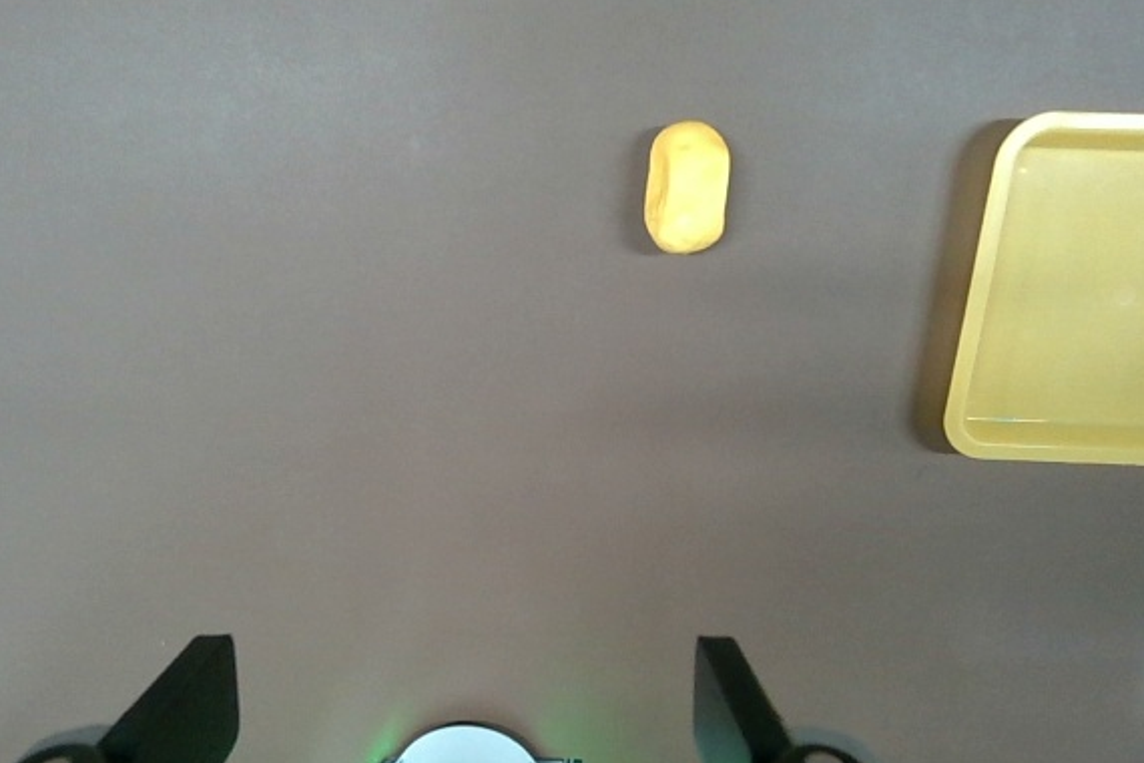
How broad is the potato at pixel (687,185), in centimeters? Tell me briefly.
The width of the potato at pixel (687,185) is 6.1 centimeters.
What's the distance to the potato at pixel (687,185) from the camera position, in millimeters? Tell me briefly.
The potato at pixel (687,185) sits 538 millimeters from the camera.
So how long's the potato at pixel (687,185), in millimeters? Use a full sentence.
Based on the photo, the length of the potato at pixel (687,185) is estimated at 91 millimeters.
